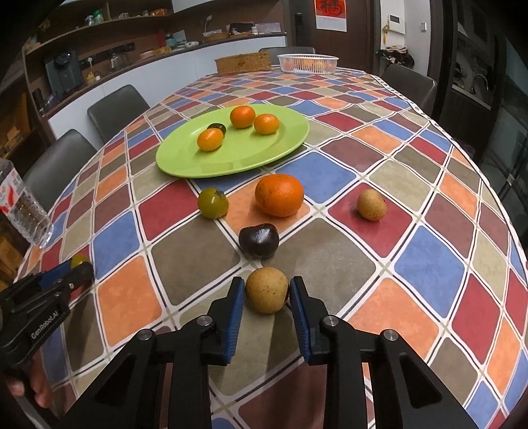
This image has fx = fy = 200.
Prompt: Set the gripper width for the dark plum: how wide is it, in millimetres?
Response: ~30 millimetres

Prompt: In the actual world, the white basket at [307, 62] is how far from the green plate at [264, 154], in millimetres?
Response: ~680 millimetres

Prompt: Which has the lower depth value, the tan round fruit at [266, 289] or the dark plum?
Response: the tan round fruit

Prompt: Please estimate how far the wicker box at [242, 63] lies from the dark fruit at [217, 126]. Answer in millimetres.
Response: ~753 millimetres

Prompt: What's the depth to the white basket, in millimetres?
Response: ~582 millimetres

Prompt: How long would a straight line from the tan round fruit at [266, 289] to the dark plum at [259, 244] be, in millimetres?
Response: ~37 millimetres

